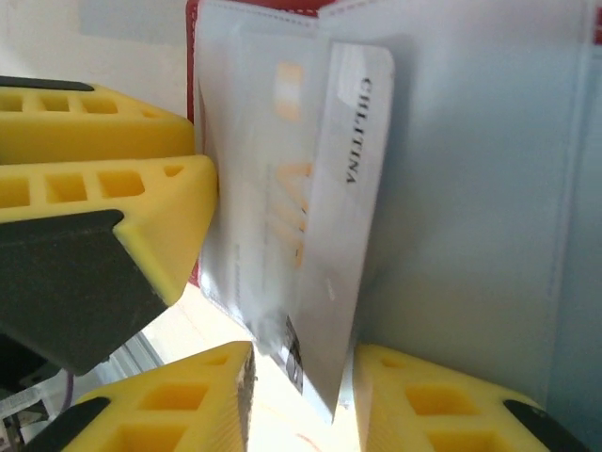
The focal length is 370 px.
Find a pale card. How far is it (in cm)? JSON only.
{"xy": [321, 235], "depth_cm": 8.5}
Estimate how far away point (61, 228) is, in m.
0.076
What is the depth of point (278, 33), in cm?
8.4
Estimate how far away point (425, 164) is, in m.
0.075
